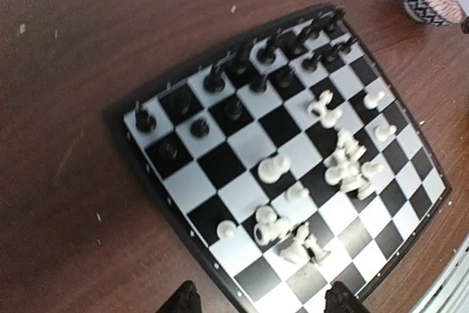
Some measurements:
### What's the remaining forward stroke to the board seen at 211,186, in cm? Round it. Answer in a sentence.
The approach-axis offset between the TCP and the board seen at 211,186 is 12 centimetres.

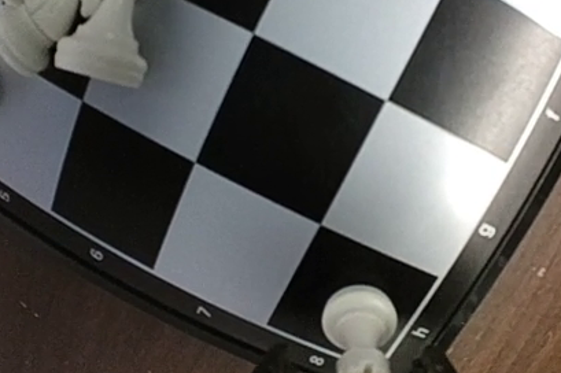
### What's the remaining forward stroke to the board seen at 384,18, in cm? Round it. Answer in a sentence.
The approach-axis offset between the TCP and the board seen at 384,18 is 3 centimetres.

